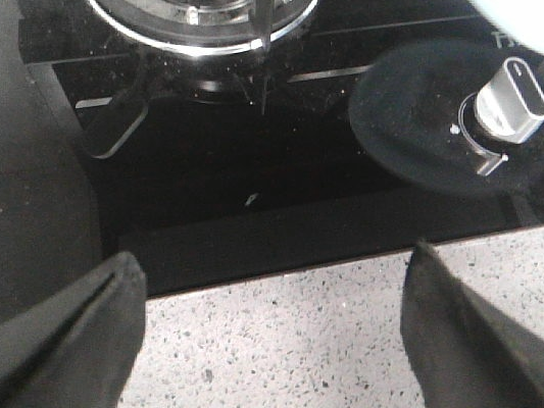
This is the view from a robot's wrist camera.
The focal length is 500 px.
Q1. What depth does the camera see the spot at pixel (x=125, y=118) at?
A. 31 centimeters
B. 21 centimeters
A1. A

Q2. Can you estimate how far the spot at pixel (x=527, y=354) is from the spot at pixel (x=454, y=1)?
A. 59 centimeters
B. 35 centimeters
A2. B

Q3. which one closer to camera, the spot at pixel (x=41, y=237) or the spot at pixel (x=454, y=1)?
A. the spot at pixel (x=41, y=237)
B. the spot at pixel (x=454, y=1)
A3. A

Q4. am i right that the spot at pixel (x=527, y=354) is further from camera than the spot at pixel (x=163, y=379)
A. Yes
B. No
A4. B

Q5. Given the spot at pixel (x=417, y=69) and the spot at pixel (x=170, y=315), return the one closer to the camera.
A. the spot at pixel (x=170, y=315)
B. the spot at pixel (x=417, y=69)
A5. A

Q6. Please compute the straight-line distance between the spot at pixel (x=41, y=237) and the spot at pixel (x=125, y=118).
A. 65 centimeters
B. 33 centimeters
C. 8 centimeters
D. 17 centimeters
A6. C

